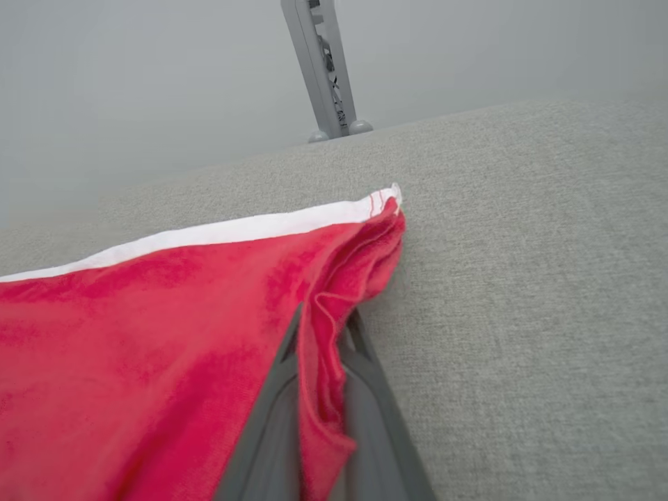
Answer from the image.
Give the depth of the point at (x=619, y=389) relative to the camera. Tell me briefly.
0.120 metres from the camera.
how far away is the point at (x=524, y=28) from the camera in this shot
Tell me briefly.
About 0.488 metres.
For this image, is the point at (x=260, y=55) less than 0.32 metres away from the camera?
No.
From the camera's point of view, is the point at (x=193, y=140) or the point at (x=636, y=349) farther away? Tell me briefly.
Farther: the point at (x=193, y=140)
What's the distance between the point at (x=524, y=28) and the point at (x=260, y=55)? Tell me briefly.
0.370 metres or so.
